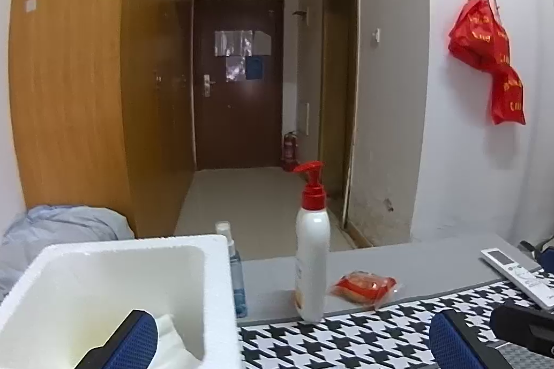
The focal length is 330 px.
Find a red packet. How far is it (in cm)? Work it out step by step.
Position in the image: (364, 288)
Endpoints: (335, 283), (391, 295)
Apparent span = √((391 - 335)² + (295 - 283)²) = 57 px
Actual span ≈ 8.1 cm
Distance from the camera = focal length · actual span / apparent span = 330 · 8.1 / 57 = 46.9 cm
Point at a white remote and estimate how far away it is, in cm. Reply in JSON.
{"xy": [523, 277], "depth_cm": 45.0}
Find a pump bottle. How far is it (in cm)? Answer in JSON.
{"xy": [313, 250], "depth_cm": 37.1}
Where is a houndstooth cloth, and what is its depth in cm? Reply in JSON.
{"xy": [344, 341], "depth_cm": 37.7}
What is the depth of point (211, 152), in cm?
375.3
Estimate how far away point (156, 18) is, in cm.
159.2
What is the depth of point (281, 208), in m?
2.743
